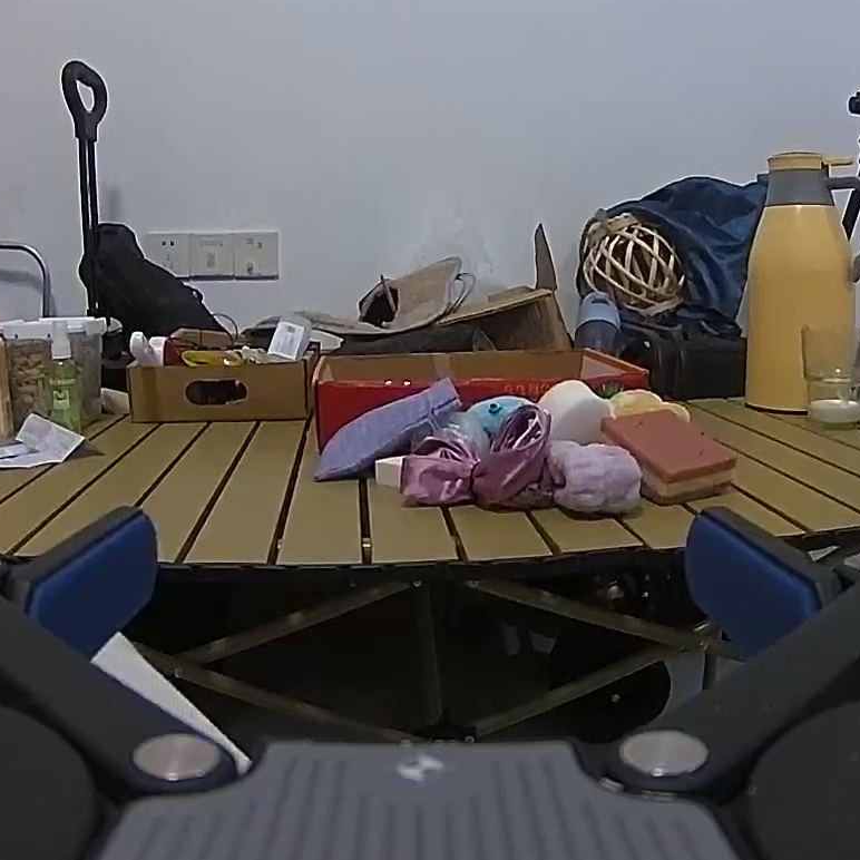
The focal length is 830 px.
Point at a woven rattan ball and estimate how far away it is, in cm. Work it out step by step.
Position in the image: (628, 257)
Opposite edges: (582, 264), (681, 264)
Apparent span = 681 - 582 = 99 px
Actual span ≈ 18.1 cm
Distance = focal length × actual span / apparent span = 830 × 18.1 / 99 = 151.7 cm
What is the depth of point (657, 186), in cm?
160.5
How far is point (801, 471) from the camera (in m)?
0.657
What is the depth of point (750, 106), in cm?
161.7
